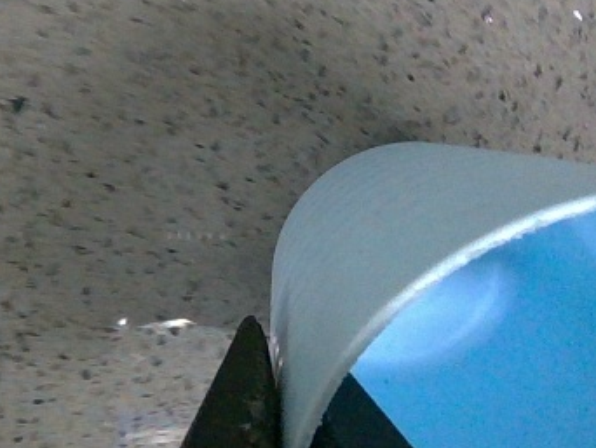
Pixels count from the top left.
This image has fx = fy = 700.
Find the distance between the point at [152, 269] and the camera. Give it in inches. 6.3 in
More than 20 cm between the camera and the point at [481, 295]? no
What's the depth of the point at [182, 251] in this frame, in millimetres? 163 mm
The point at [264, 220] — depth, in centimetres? 16.8 cm
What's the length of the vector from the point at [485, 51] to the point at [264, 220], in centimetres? 7.1 cm
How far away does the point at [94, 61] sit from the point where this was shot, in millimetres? 150 mm
